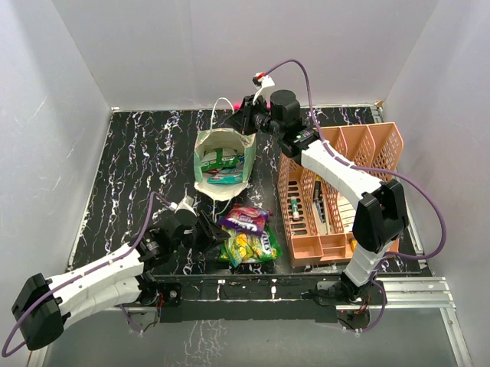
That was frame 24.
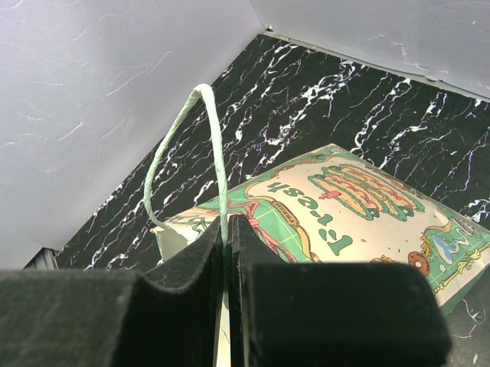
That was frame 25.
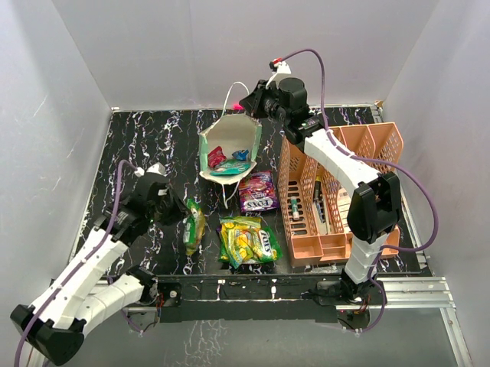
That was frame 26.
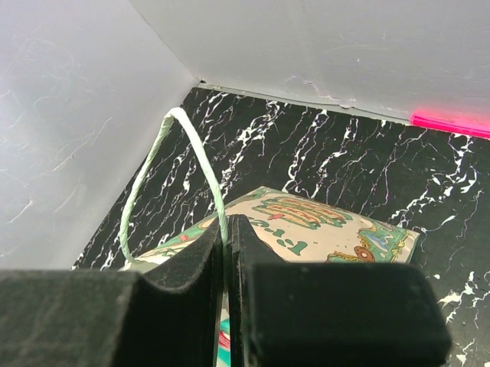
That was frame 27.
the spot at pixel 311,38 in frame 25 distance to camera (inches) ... 24
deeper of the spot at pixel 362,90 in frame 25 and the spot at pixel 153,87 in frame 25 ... spot at pixel 153,87 in frame 25
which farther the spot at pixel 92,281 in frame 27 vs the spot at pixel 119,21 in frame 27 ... spot at pixel 119,21 in frame 27
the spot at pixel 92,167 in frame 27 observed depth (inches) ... 26
